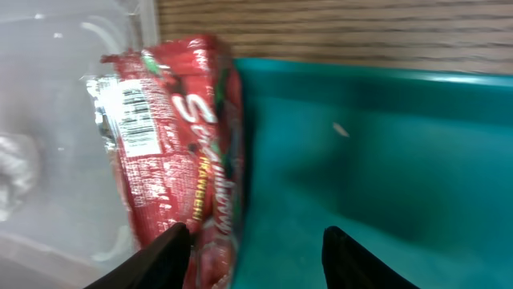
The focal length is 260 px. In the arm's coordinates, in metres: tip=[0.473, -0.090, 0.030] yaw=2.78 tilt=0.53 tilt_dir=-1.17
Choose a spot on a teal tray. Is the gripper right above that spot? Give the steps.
Teal tray: pixel (406, 183)
Spot straight below the gripper: (278, 212)
Offset right in the picture ~ 0.051 m
Offset up in the picture ~ 0.019 m
Picture right, in the arm's axes = (cos(yaw), sin(yaw)) = (cos(2.78), sin(2.78)) = (-0.935, 0.354)
Picture up, in the arm's axes = (-sin(yaw), cos(yaw)) = (-0.354, -0.935)
Move = offset right * picture right + offset up * picture up = 0.051 * (-0.935, 0.354) + 0.019 * (-0.354, -0.935) = (-0.054, 0.000) m
New position = tip + move = (0.473, -0.090) + (-0.054, 0.000) = (0.419, -0.090) m
Distance to move = sqrt((-0.054)**2 + 0.000**2) = 0.054 m
Lined up (within 0.02 m)? 0.054 >= 0.02, so no
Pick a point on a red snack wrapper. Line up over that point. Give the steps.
Red snack wrapper: pixel (171, 105)
Spot straight below the gripper: (278, 212)
Offset right in the picture ~ -0.029 m
Offset up in the picture ~ 0.048 m
Picture right, in the arm's axes = (cos(yaw), sin(yaw)) = (cos(2.78), sin(2.78)) = (-0.935, 0.354)
Picture up, in the arm's axes = (-sin(yaw), cos(yaw)) = (-0.354, -0.935)
Move = offset right * picture right + offset up * picture up = -0.029 * (-0.935, 0.354) + 0.048 * (-0.354, -0.935) = (0.010, -0.055) m
New position = tip + move = (0.473, -0.090) + (0.010, -0.055) = (0.483, -0.145) m
Distance to move = sqrt(0.010**2 + (-0.055)**2) = 0.056 m
Lined up before the move (within 0.02 m)? 0.056 >= 0.02, so no
